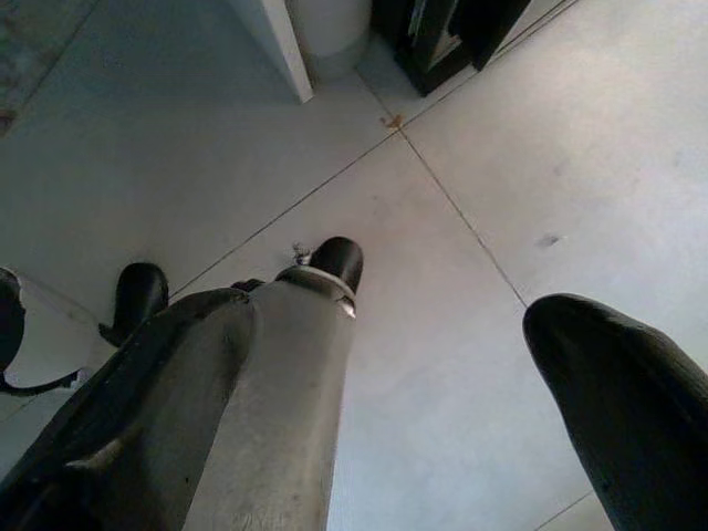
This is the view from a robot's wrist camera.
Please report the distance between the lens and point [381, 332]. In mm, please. I'd estimate 612mm.
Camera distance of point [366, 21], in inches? Around 19.9in.
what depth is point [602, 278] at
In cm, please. I'd say 60.4cm.
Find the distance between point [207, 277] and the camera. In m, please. Roughly 0.611m from the viewpoint.
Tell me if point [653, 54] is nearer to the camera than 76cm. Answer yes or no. Yes.
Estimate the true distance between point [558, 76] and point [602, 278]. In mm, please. approx 276mm
